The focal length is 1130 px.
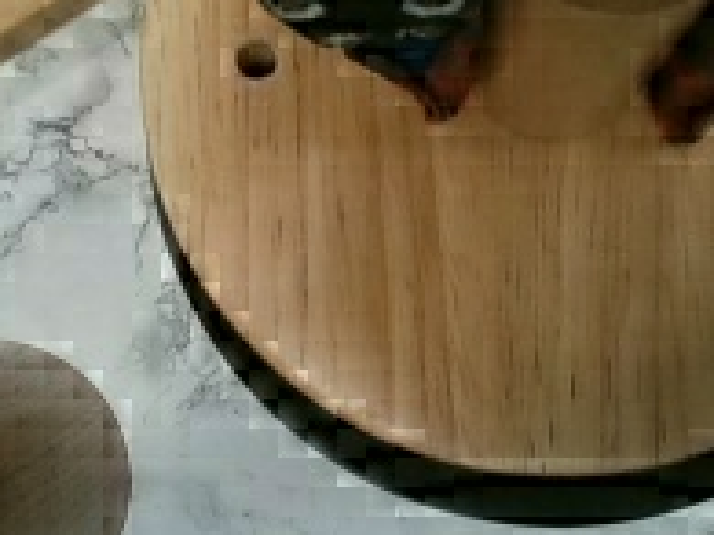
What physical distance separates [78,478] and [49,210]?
9.6cm

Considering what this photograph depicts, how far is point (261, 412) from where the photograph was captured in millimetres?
355

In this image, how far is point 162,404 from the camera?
1.169 ft

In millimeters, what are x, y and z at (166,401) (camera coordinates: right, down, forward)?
(-60, 42, 357)

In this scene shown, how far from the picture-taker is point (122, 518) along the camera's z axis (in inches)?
13.83

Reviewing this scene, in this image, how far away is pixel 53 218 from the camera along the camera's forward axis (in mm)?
360

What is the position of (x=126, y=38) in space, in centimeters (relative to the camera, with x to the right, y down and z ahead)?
(-7.3, -7.3, 36.1)

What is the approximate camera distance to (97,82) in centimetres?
36.1

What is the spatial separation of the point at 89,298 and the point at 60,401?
1.90 inches

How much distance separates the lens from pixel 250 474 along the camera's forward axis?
35.5 cm

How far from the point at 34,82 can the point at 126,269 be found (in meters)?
0.067

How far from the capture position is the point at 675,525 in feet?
1.149

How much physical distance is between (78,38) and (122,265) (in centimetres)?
7.4

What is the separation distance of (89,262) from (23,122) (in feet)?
0.162

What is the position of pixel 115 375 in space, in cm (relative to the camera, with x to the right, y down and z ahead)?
(-7.7, 3.4, 35.8)

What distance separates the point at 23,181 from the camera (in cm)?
36.1

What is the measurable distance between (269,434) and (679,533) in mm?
131

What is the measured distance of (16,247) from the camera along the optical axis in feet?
1.182
